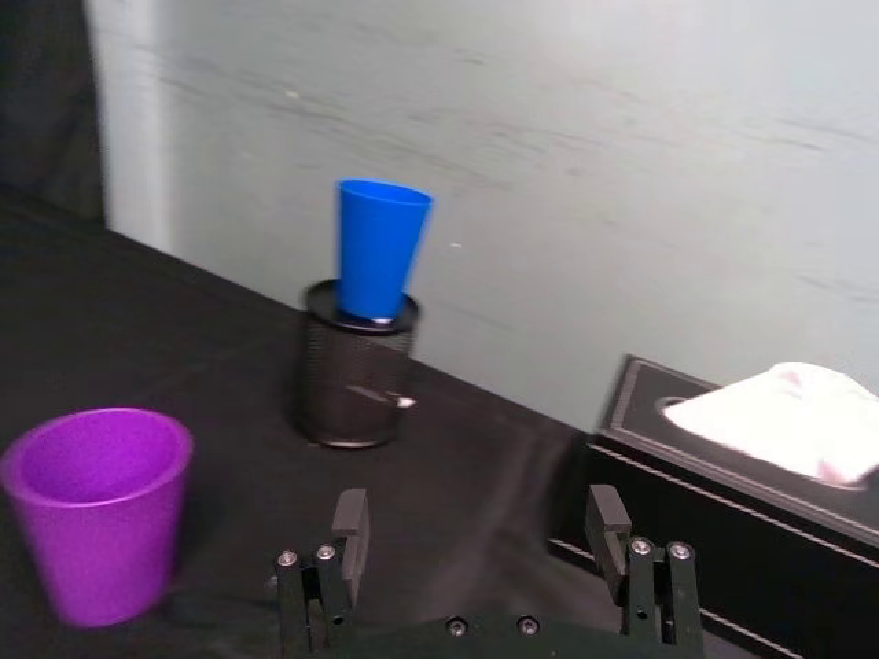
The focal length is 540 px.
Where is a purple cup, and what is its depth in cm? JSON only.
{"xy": [100, 507], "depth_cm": 20.1}
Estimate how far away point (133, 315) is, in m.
0.495
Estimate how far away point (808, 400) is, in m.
0.305
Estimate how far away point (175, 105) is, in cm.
94.4
